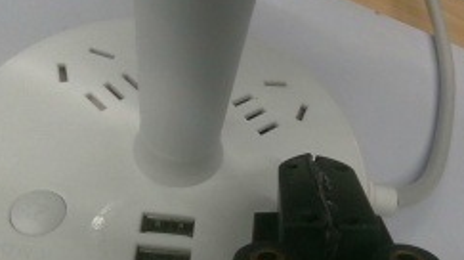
If you faced the camera, which of your ears, right or left, would be nearer to the round button located at (39,211)?
(A) right (B) left
(A) right
Someone sharing the camera's viewpoint is told to glance toward the round button located at (39,211). With 12 o'clock straight ahead, should they glance nearer 9 o'clock or 3 o'clock?
(A) 3 o'clock (B) 9 o'clock
(B) 9 o'clock
